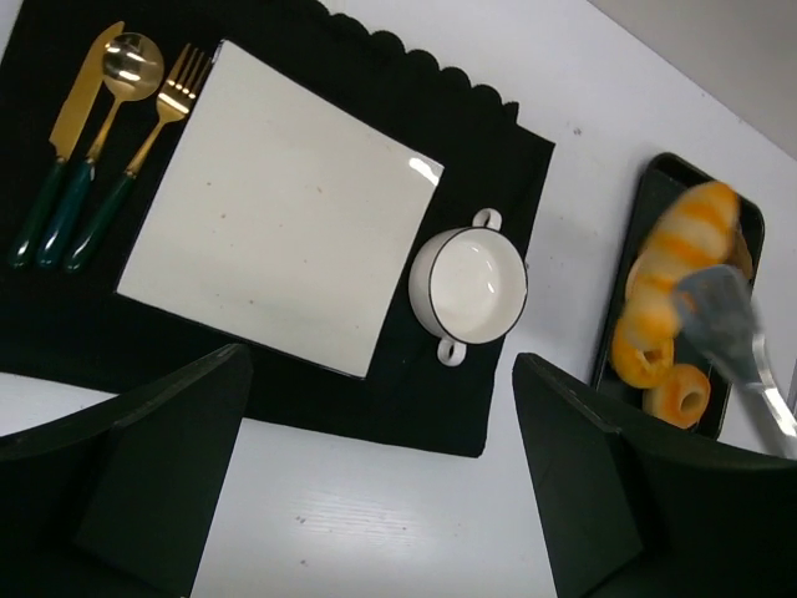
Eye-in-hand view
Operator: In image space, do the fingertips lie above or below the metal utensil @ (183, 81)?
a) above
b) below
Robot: b)
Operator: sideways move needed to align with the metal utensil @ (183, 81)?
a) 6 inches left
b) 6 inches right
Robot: a)
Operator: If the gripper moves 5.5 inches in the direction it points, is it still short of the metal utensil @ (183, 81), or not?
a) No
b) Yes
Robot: b)
